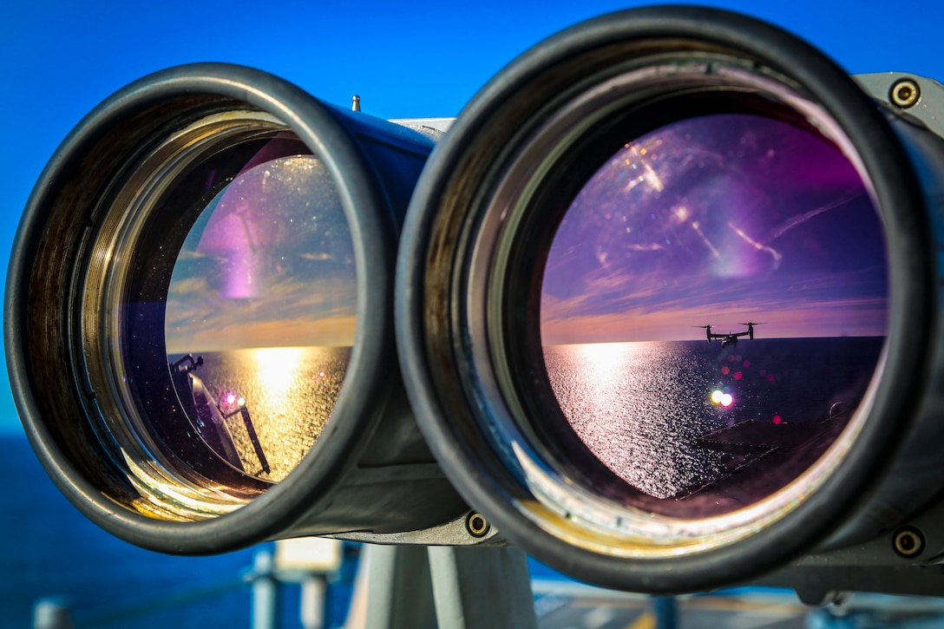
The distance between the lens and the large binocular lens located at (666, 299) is 15.4 inches.
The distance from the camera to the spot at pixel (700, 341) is 15.3 inches.
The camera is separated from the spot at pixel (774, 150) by 14.6 inches.
